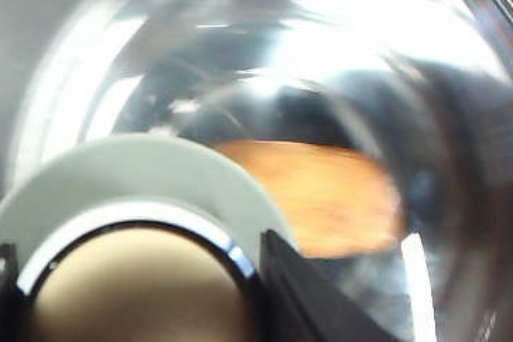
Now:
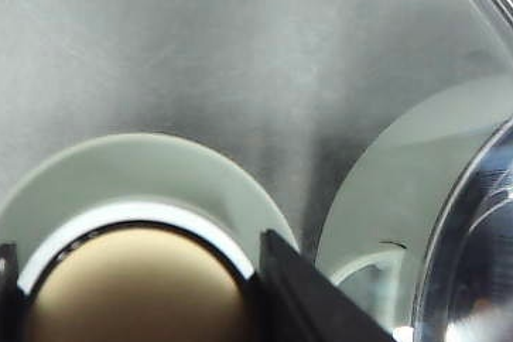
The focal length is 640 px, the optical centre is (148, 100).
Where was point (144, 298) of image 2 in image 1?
moved
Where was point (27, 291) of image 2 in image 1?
on the gripper
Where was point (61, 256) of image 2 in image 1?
moved
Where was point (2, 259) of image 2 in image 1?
on the gripper
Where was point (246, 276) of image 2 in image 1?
on the gripper
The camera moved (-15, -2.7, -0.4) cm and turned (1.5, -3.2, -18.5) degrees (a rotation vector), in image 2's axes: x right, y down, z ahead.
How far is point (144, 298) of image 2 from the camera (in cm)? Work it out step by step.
Match in image 1: it moved, so can't triangulate
Estimated depth ≈ 9.4 cm
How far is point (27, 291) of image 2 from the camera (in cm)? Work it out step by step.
Match in image 1: it moves with the camera, so can't triangulate
Estimated depth ≈ 9.6 cm
